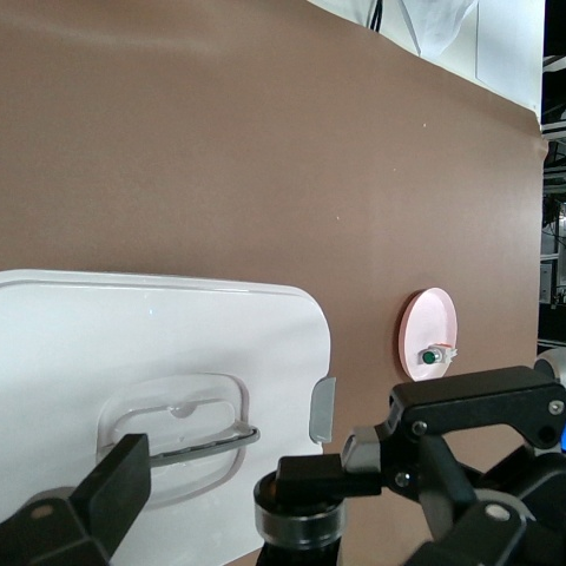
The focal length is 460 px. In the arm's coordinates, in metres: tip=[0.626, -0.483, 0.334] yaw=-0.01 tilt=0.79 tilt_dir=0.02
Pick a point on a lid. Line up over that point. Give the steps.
Lid: at (73, 367)
Spot straight below the gripper: (94, 375)
Error right in the picture ~ -0.012 m
Error up in the picture ~ 0.008 m
Picture right, in the arm's axes = (cos(yaw), sin(yaw)) = (cos(-0.01), sin(-0.01)) = (1.000, -0.010)
Picture up, in the arm's axes = (-sin(yaw), cos(yaw)) = (0.010, 1.000)
Move = error right * picture right + error up * picture up = -0.012 * (1.000, -0.010) + 0.008 * (0.010, 1.000) = (-0.012, 0.008) m
New position = tip + move = (0.626, -0.483) + (-0.012, 0.008) = (0.614, -0.475) m
Length of the move = sqrt((-0.012)**2 + 0.008**2) = 0.014 m
Lined up to begin with (within 0.02 m)? 0.014 < 0.02, so yes
